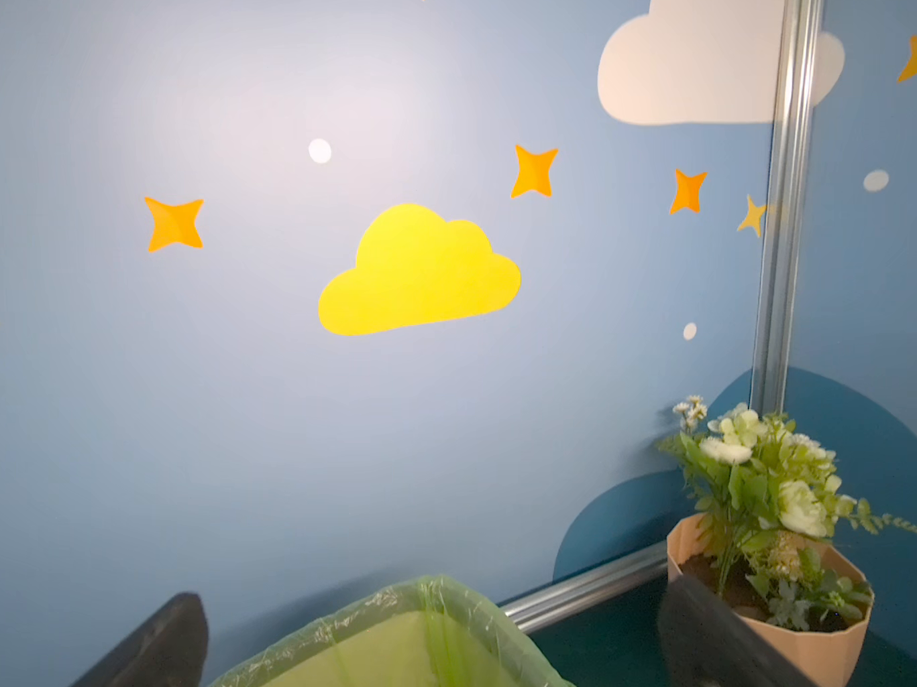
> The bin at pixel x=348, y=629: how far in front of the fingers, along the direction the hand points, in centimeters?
16.7 centimeters
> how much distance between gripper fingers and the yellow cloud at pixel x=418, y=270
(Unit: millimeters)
417 millimeters
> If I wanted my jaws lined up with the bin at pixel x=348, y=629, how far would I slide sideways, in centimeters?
left 5.8 centimeters
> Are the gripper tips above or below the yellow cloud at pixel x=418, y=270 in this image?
below
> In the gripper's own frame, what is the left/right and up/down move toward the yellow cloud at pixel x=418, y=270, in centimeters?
left 0.1 centimeters and down 6.5 centimeters
